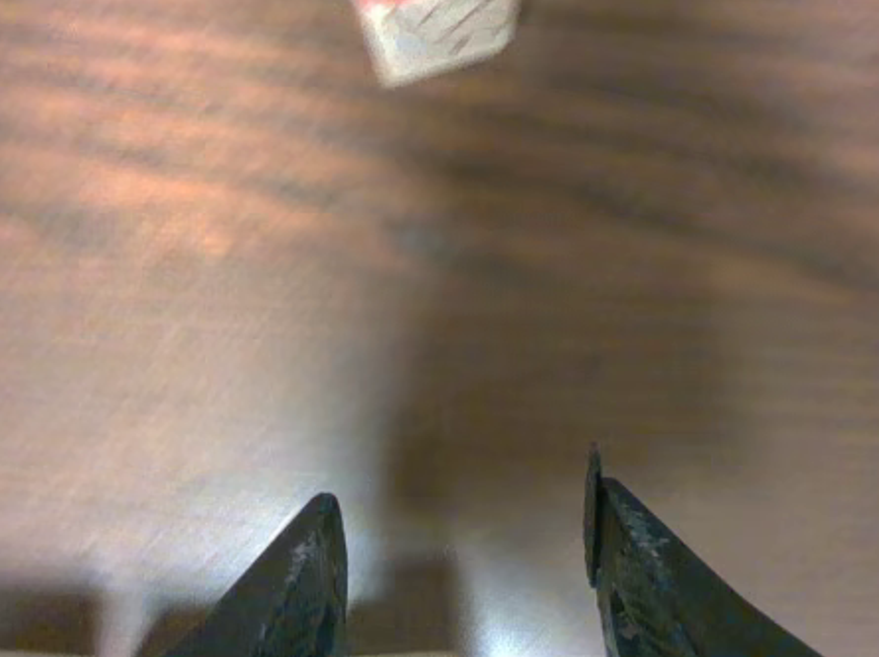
1. Along the gripper's pointing direction, how far is the fingertip plane from the block located at x=439, y=6?
63 millimeters
2. lateral offset of the block located at x=439, y=6 from the gripper fingers?
Left 3 millimeters
3. Up or down relative to the camera picture to get the arm pointing at the block located at x=439, y=6?
Up
